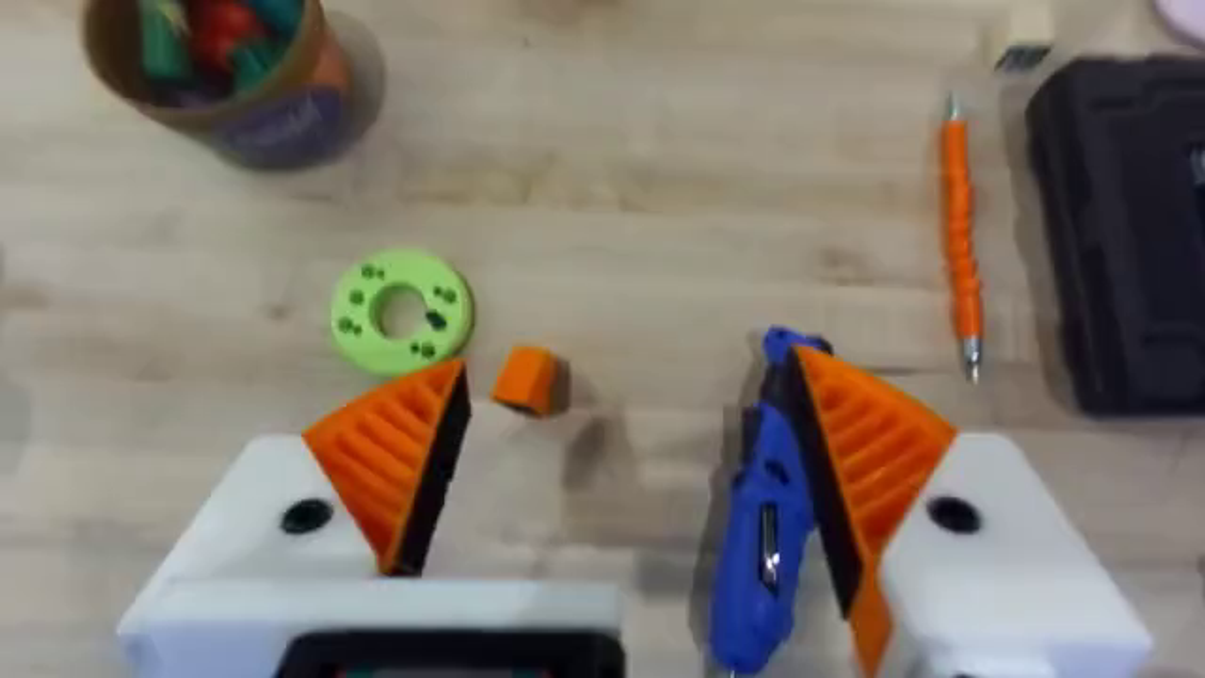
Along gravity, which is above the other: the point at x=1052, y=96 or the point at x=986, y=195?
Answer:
The point at x=1052, y=96.
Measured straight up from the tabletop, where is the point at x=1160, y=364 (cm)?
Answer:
5.8 cm.
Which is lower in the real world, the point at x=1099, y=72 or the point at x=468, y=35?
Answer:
The point at x=468, y=35.
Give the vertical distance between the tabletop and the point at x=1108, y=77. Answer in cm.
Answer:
5.8 cm.
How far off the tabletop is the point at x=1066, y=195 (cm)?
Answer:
3.4 cm.
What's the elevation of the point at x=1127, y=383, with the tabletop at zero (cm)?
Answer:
5.3 cm.
